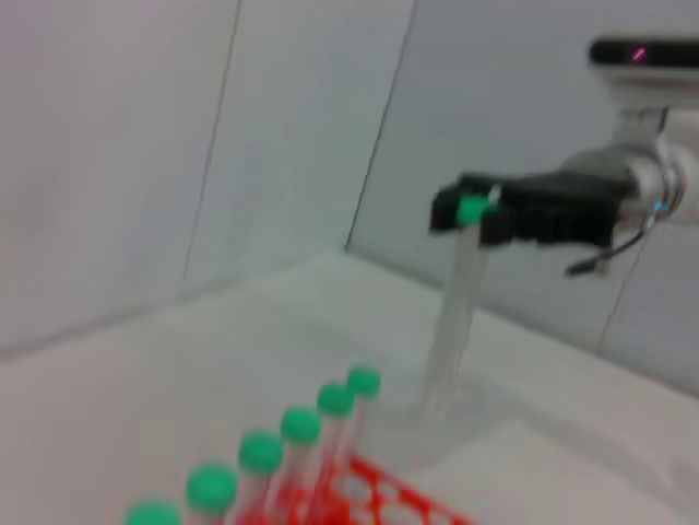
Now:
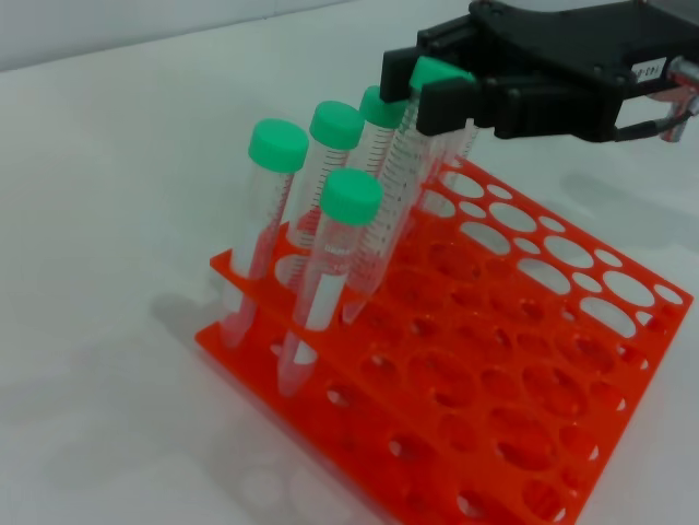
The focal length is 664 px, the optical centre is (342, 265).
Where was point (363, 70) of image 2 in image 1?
[260, 369]
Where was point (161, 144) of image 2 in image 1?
[50, 502]
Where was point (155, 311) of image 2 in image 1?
out of view
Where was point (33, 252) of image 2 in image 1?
out of view
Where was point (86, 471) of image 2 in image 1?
out of view
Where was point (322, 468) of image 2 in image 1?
out of view
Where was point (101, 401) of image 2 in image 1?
out of view
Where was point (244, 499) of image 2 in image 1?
out of view
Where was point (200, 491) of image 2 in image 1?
out of view
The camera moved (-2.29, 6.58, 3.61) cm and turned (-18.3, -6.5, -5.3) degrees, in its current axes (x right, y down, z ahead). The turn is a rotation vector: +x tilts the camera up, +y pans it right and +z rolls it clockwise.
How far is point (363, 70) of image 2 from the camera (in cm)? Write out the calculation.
Match in image 1: (260, 369)
Lens distortion: small
With the camera's turn undone = (260, 369) rotated by (18.3, 6.5, 5.3) degrees = (337, 151)
Parallax in y = 151 − 70 = 81 px
Pixels from centre = 151 − 265 = -114 px
Depth = (focal length × move down − pixels from centre × move ahead) / parallax = (664 × 6.58 − (-114) × 3.61) / 81 = (4369.12 − (-411.54)) / 81 = 4780.66 / 81 = 59.0 cm
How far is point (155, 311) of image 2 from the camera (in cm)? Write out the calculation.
Match in image 1: out of view, so can't triangulate
Estimated depth ≈ 31.0 cm
